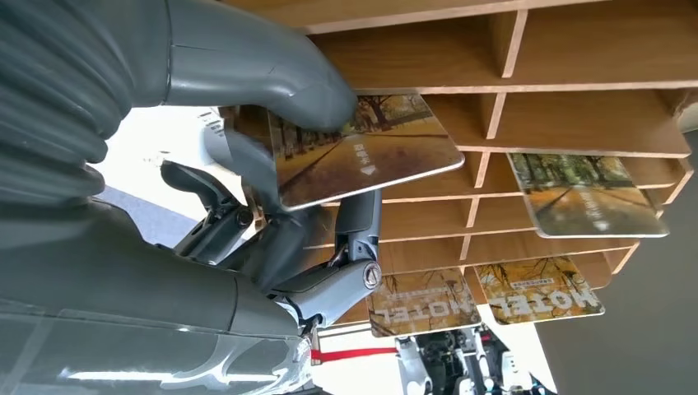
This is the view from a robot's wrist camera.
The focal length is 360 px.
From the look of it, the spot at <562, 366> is 265 millimetres from the camera.
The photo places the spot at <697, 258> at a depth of 270 millimetres.
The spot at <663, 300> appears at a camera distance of 262 millimetres.
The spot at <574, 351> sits 267 millimetres from the camera.
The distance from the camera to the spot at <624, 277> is 283 millimetres.
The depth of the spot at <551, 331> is 283 millimetres.
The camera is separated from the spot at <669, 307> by 259 millimetres.
